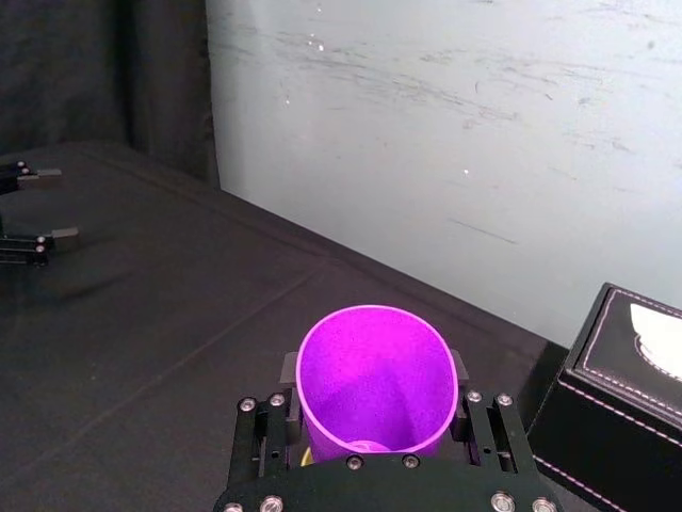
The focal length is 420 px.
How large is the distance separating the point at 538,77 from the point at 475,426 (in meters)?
0.550

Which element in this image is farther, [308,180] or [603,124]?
[308,180]

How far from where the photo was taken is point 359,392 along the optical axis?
19.6cm

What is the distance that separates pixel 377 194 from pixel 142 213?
41.4cm

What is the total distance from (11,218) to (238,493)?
1.932ft

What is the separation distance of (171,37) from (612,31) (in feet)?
2.329

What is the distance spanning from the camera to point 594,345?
273 millimetres

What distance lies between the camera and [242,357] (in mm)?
368

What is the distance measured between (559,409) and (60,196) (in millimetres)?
657

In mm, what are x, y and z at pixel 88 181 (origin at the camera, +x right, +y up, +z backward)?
(-390, 124, -635)

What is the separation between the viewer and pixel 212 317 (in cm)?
40.9

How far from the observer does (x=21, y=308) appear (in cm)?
39.7

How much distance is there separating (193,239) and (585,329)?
43.2 centimetres

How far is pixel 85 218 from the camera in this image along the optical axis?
1.793ft

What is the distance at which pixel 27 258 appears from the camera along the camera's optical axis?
13.15 inches

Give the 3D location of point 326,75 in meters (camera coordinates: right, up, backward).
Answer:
(-0.034, 0.345, -0.768)

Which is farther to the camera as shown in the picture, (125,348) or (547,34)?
(547,34)

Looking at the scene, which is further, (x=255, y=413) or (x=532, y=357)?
(x=532, y=357)

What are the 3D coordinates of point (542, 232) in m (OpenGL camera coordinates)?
(0.298, 0.046, -0.630)

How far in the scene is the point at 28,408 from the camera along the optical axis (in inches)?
12.23

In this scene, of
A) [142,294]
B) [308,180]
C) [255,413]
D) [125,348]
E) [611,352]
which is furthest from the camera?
[308,180]

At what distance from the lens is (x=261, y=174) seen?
0.992 m

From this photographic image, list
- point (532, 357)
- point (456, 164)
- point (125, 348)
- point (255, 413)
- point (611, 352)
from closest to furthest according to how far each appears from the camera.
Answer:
point (255, 413) < point (611, 352) < point (125, 348) < point (532, 357) < point (456, 164)
